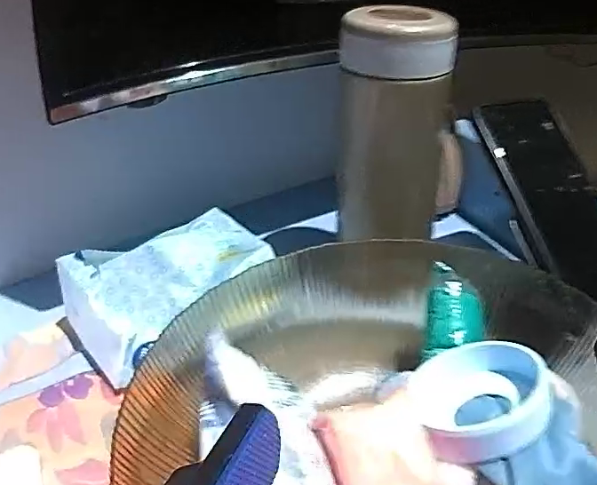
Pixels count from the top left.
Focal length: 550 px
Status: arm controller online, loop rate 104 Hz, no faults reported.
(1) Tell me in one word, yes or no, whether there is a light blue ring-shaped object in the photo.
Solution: Yes
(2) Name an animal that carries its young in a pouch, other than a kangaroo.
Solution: A wombat carries its young in a pouch.
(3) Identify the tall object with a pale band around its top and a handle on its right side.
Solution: It is a tumbler with a lid.
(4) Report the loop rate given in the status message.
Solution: The loop rate is 104 Hz.
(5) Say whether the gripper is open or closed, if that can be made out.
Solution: I can't tell whether the gripper is open or closed, because too little of it is clearly in view.
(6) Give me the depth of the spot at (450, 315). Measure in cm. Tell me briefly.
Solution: About 28 centimeters.
